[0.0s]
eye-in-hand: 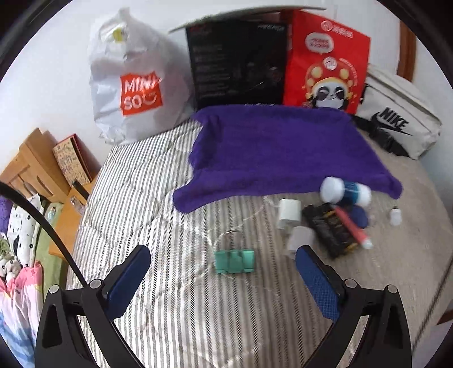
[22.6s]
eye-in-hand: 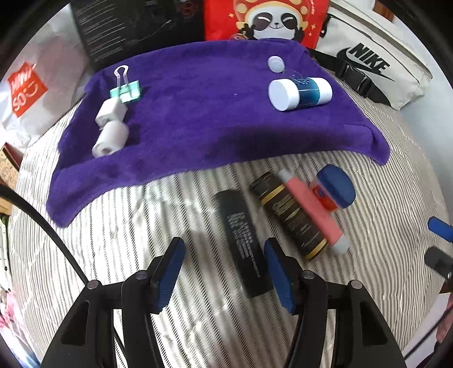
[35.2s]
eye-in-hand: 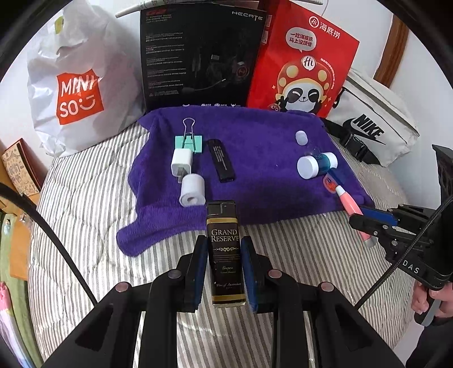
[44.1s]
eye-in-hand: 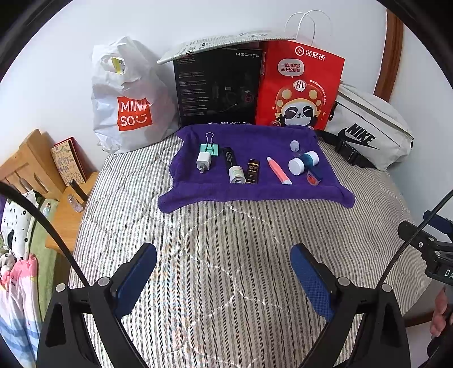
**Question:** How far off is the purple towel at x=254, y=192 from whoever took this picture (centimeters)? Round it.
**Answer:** 31 centimeters

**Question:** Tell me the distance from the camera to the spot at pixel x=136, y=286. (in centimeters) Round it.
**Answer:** 8 centimeters

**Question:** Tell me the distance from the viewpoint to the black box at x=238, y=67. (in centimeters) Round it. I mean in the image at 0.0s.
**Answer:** 29 centimeters

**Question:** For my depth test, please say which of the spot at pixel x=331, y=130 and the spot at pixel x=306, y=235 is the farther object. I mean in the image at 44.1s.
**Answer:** the spot at pixel x=331, y=130

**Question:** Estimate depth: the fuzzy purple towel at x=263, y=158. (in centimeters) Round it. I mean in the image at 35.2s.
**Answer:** 27 centimeters

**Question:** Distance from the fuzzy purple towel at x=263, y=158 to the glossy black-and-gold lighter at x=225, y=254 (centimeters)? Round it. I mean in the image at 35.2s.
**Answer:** 20 centimeters

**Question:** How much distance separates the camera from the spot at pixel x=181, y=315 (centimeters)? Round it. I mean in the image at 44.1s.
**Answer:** 20 centimeters

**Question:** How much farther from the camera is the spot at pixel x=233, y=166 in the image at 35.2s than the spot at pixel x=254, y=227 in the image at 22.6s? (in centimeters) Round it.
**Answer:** 13 centimeters

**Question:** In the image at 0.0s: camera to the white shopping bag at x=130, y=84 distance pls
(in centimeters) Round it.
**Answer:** 24 centimeters

